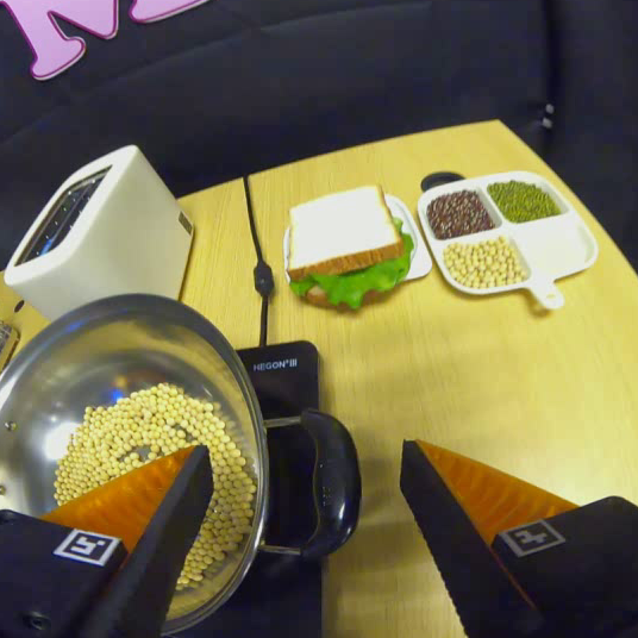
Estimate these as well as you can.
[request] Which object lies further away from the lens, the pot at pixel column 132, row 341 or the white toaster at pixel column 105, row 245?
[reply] Looks like the white toaster.
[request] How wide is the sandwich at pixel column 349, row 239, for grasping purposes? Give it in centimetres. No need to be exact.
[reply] It's about 11 centimetres across.
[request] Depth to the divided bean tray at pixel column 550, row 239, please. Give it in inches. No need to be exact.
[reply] That's 11 inches.
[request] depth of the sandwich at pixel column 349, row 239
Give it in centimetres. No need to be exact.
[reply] Somewhere near 33 centimetres.
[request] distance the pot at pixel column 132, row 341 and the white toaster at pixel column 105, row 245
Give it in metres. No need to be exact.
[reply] About 0.11 metres.
